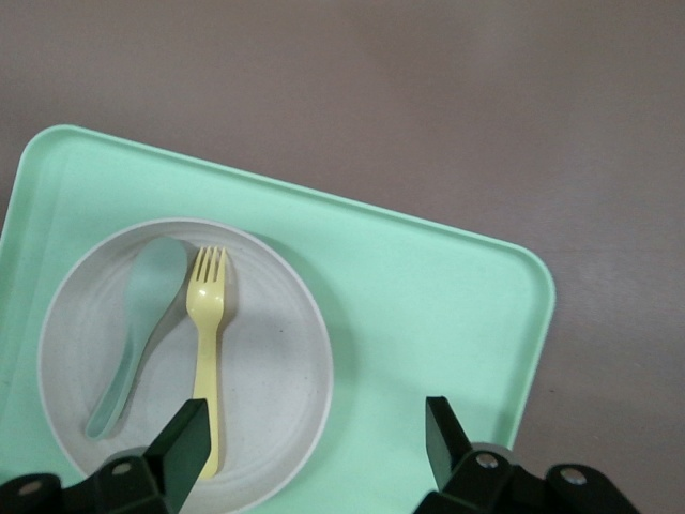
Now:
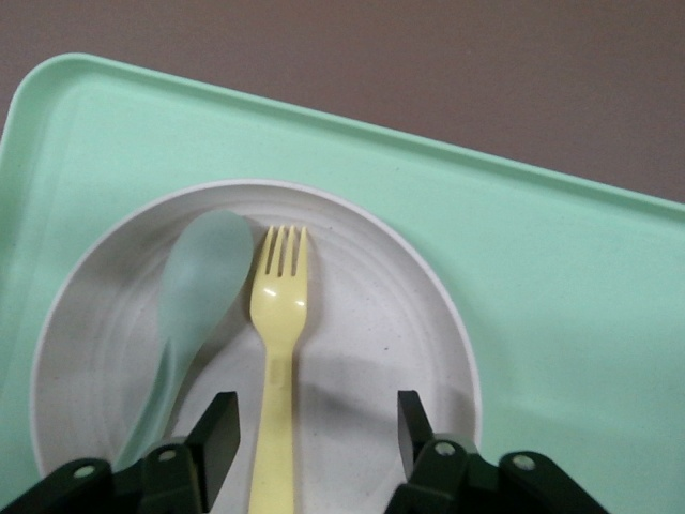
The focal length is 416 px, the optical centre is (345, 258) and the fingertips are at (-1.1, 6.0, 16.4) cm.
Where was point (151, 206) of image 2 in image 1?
[117, 235]
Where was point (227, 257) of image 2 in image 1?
[169, 270]
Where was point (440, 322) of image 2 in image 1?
[310, 313]
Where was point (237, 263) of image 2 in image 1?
[176, 274]
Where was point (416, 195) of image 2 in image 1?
[303, 225]
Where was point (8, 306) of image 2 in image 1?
[19, 301]
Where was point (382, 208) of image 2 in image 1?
[279, 234]
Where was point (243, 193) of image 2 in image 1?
[181, 225]
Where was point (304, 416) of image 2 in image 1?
[224, 375]
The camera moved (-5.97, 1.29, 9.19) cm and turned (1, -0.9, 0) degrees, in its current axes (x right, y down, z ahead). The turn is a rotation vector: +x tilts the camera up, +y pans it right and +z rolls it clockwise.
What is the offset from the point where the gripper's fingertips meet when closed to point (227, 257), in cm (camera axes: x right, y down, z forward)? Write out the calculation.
Match in image 1: (169, 270)
Lens distortion: small
Corrected for the turn = (169, 270) rotated by (-1, 0.9, 0) degrees = (177, 277)
Shift in x = 177 − 227 = -50 px
Pixels from centre = 177 − 345 = -168 px
Depth = (focal length × move right − pixels from centre × move ahead) / shift = (416 × (-5.97) − (-168) × 9.19) / (-50) = (-2483.52 − (-1543.92)) / (-50) = -939.6 / (-50) = 18.8 cm
Right of the camera = (x − centre x) × depth / focal length = (227 − 345) × 18.8 / 416 = -5.3 cm
Down from the camera = (y − centre y) × depth / focal length = (257 − 258) × 18.8 / 416 = 0.0 cm
From the fingertips = (right, down, depth) − fingertips = (-5.3, 0.0, 18.8) − (-1.1, 6.0, 16.4) = (-4.2, -6.0, 2.4) cm
Between the fingers? no
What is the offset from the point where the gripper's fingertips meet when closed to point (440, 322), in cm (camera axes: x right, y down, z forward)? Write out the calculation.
Match in image 1: (310, 313)
Lens distortion: small
Corrected for the turn = (310, 313) rotated by (-1, 0.9, 0) degrees = (316, 320)
Shift in x = 316 − 440 = -124 px
Pixels from centre = 316 − 345 = -29 px
Depth = (focal length × move right − pixels from centre × move ahead) / shift = (416 × (-5.97) − (-29) × 9.19) / (-124) = (-2483.52 − (-266.51)) / (-124) = -2217.01 / (-124) = 17.9 cm
Right of the camera = (x − centre x) × depth / focal length = (440 − 345) × 17.9 / 416 = 4.1 cm
Down from the camera = (y − centre y) × depth / focal length = (322 − 258) × 17.9 / 416 = 2.8 cm
From the fingertips = (right, down, depth) − fingertips = (4.1, 2.8, 17.9) − (-1.1, 6.0, 16.4) = (5.2, -3.2, 1.5) cm
Between the fingers? no
